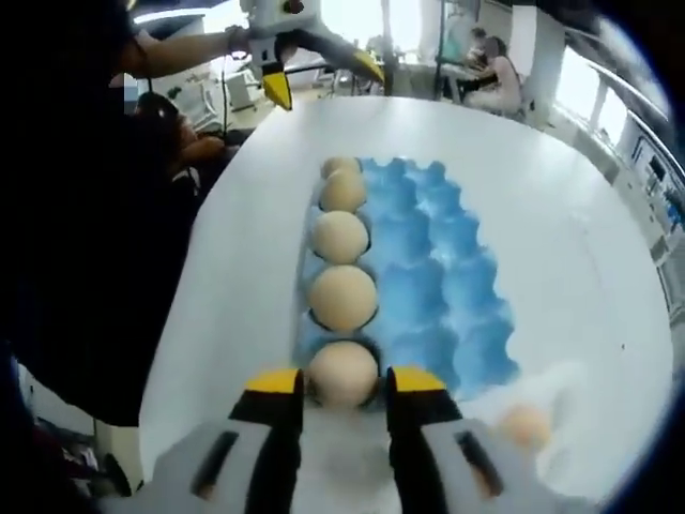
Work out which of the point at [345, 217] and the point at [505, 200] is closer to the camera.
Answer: point at [345, 217]
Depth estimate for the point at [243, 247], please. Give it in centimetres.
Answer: 21.0
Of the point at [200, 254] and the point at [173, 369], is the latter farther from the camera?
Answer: No.
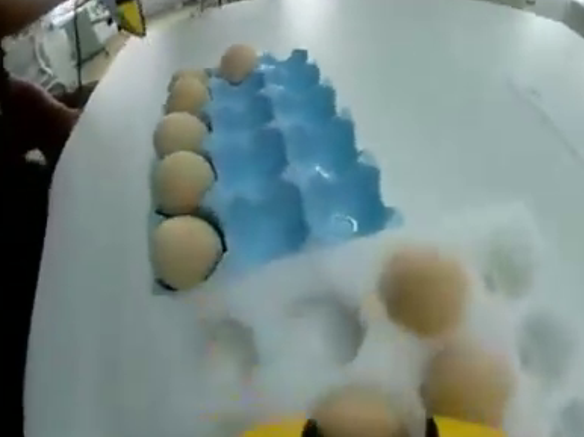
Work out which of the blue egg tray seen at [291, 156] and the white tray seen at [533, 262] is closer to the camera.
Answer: white tray
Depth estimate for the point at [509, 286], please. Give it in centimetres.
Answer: 13.6
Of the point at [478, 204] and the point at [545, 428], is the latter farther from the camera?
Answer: No.
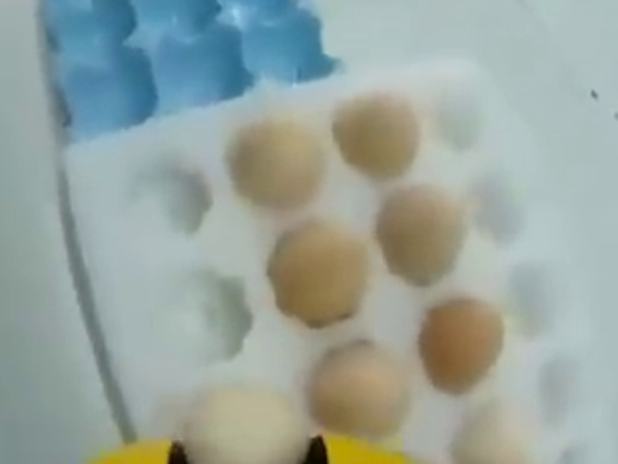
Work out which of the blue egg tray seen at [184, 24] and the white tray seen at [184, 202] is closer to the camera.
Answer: white tray
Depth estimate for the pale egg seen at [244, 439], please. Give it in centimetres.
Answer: 9.6
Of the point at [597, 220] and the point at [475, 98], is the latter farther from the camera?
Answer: No.
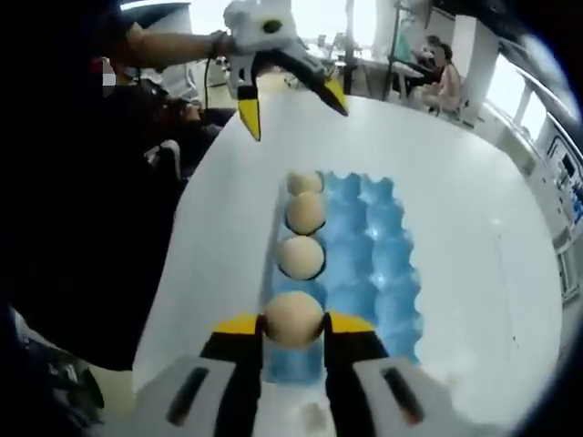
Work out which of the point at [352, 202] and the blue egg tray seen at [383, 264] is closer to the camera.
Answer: blue egg tray seen at [383, 264]
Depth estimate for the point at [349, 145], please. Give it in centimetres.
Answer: 32.9
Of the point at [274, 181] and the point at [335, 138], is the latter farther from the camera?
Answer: Yes.
